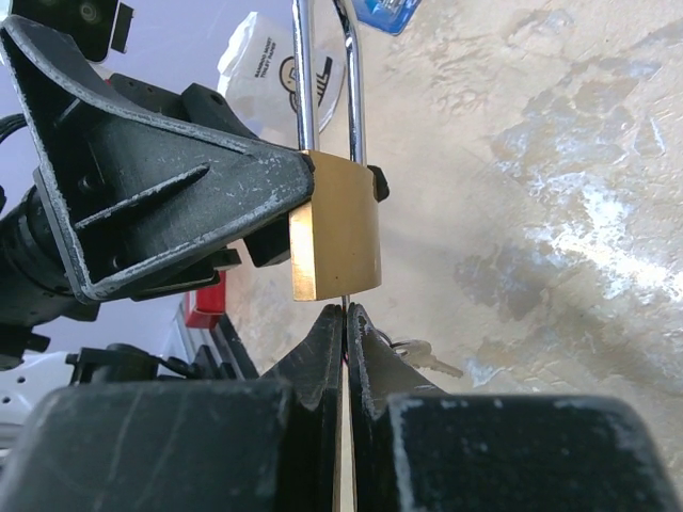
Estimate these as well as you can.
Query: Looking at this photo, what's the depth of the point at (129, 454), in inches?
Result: 1.2 inches
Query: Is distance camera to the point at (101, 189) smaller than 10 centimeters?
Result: no
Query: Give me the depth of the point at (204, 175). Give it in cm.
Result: 13.1 centimeters
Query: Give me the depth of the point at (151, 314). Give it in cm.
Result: 71.7 centimeters
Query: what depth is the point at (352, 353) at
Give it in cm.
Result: 9.8 centimeters
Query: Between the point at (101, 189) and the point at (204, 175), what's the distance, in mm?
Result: 43 millimeters
